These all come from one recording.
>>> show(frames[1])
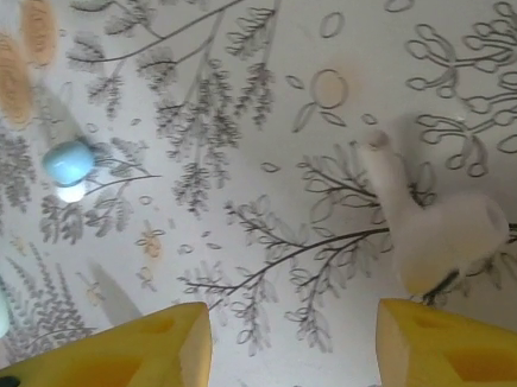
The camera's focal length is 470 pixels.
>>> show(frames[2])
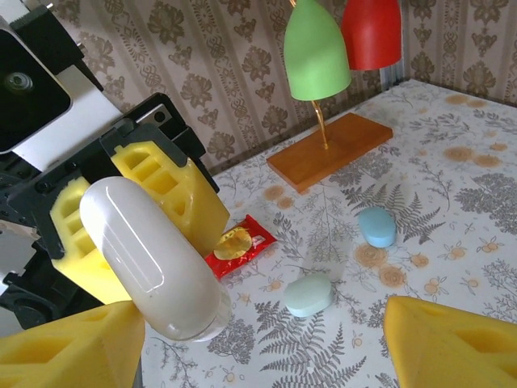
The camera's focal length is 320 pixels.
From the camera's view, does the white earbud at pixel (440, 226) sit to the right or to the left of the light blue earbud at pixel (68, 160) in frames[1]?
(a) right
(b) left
a
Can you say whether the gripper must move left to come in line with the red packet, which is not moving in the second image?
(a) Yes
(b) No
a
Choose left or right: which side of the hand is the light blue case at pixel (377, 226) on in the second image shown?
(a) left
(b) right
b
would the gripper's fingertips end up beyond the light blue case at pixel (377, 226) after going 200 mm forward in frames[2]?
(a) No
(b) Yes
a
